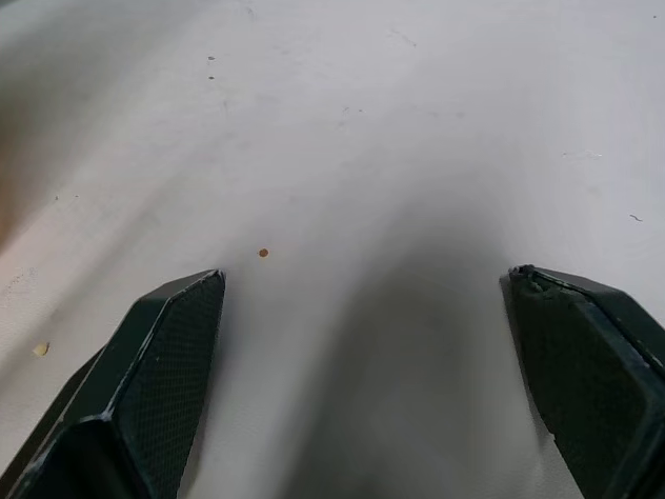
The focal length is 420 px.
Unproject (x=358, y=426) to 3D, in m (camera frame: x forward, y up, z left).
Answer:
(0.087, -0.037, -0.005)

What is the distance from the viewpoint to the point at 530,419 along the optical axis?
0.283ft

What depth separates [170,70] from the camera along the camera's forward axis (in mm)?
156

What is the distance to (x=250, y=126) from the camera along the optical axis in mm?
137

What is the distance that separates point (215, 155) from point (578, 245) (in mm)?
107

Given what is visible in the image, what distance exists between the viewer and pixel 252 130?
13.6 cm

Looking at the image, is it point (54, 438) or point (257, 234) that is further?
point (257, 234)

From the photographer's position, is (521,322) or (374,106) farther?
(374,106)

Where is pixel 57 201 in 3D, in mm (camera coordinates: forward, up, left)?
(123, 14, 83)

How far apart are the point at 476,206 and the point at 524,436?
0.059 meters

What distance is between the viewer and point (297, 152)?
13.0cm

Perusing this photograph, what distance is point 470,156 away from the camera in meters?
0.126

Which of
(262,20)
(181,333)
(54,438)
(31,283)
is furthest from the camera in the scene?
(262,20)

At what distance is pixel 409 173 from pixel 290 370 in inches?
2.60

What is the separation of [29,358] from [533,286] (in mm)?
117

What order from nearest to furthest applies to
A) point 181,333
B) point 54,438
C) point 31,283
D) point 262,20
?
point 54,438, point 181,333, point 31,283, point 262,20

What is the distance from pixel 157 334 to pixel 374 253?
59 millimetres

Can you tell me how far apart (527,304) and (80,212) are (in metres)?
0.122

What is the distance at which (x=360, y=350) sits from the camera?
9.5cm

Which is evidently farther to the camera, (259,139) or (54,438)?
(259,139)

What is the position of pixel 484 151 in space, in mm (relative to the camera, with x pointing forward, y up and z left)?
(125, 30, -46)

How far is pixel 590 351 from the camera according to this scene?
6.7 cm

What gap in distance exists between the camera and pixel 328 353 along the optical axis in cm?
9.5
